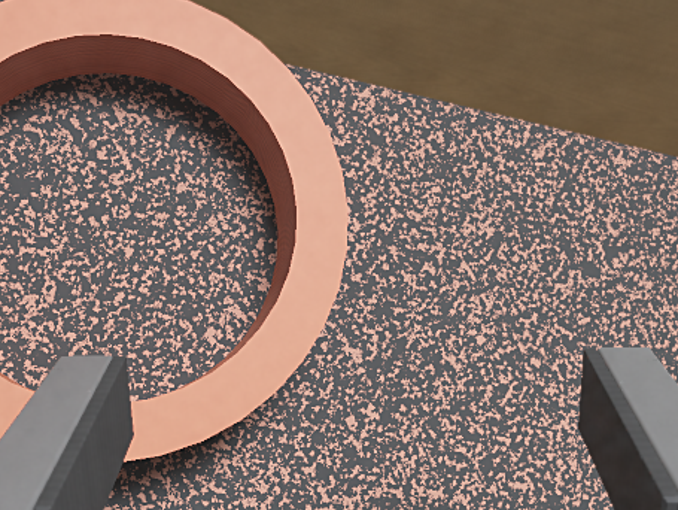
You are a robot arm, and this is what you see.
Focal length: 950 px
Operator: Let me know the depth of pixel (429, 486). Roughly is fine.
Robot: approx. 224 mm
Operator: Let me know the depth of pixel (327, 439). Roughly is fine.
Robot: approx. 220 mm
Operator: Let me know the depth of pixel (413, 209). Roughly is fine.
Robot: approx. 234 mm
